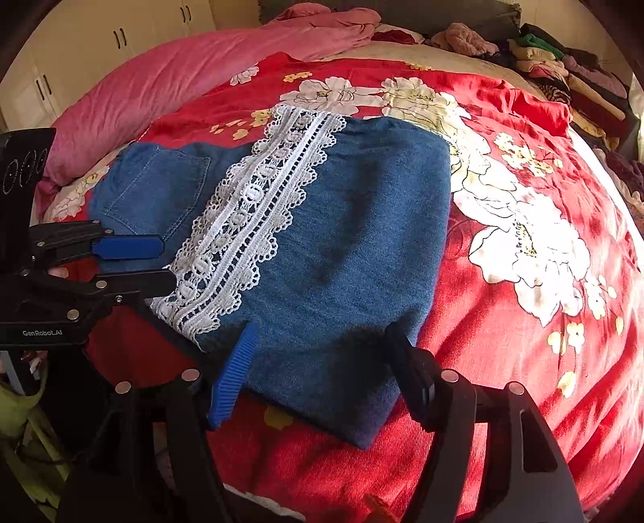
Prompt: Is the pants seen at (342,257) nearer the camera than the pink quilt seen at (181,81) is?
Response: Yes.

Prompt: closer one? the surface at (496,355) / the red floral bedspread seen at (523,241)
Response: The surface at (496,355).

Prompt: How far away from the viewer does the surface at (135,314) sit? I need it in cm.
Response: About 14.7 cm.

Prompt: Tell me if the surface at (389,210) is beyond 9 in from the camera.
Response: No.

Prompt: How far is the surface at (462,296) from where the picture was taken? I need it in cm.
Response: About 12.8 cm.

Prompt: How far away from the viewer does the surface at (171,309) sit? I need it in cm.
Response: About 12.1 cm.

